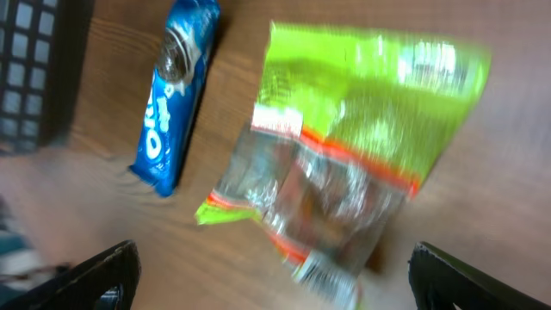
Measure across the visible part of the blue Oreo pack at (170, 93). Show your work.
True size ≈ 4.3 cm
Opposite edges: (150, 88), (197, 100)
Size in the image = √((197 - 150)² + (100 - 88)²) = 49 px
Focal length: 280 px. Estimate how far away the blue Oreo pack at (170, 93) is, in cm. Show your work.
Distance = focal length · true size / size in the image = 280 · 4.3 / 49 = 24.6 cm
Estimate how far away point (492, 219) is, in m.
0.154
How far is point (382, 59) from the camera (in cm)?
18.6
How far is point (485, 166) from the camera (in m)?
0.156
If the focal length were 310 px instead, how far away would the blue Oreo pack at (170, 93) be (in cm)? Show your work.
Distance = focal length · true size / size in the image = 310 · 4.3 / 49 = 27.2 cm
